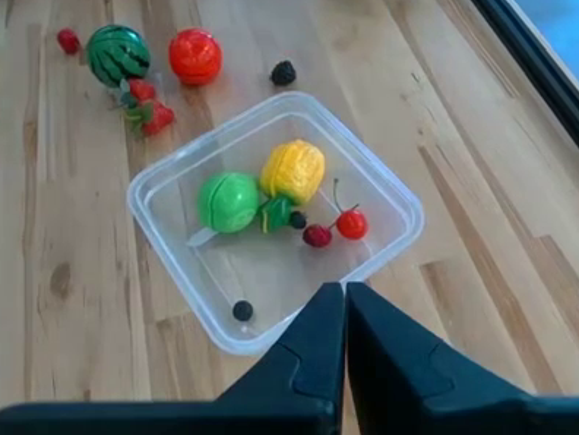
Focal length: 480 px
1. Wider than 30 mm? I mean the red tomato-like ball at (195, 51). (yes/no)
Yes.
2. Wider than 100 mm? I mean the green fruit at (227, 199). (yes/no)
No.
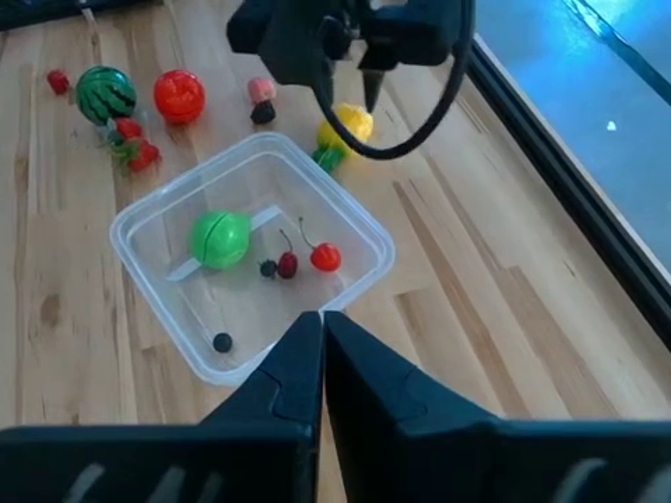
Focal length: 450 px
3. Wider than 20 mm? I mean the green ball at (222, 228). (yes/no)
Yes.
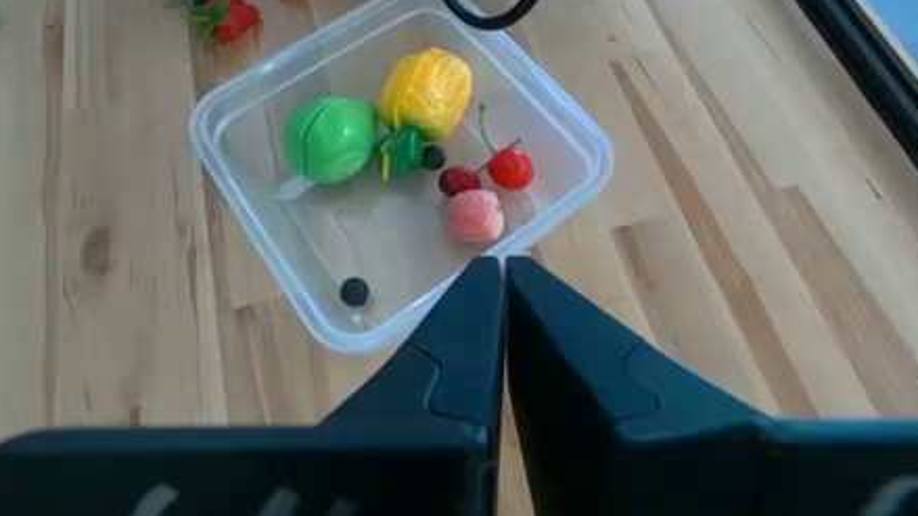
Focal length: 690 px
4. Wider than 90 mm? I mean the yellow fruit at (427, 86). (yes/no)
No.
